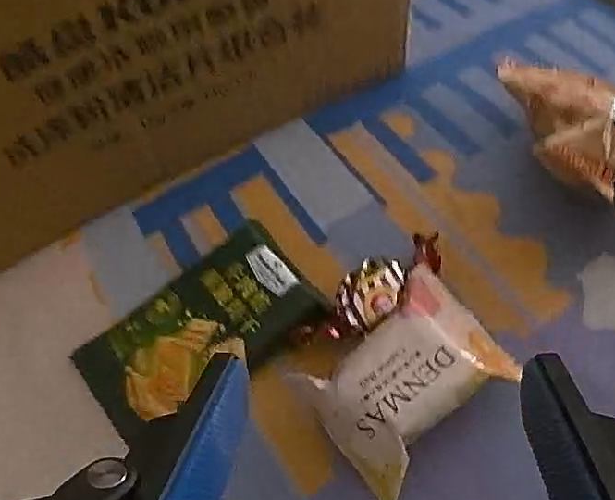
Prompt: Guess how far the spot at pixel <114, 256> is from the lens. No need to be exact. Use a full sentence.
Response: From the lens, the spot at pixel <114, 256> is about 0.23 metres away.

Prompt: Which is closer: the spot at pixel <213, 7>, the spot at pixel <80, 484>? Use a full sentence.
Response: For the spot at pixel <213, 7> versus the spot at pixel <80, 484>, closer to the camera is the spot at pixel <80, 484>.

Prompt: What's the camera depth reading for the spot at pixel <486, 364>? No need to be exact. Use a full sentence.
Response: Relative to the camera, the spot at pixel <486, 364> sits at a depth of 0.16 metres.

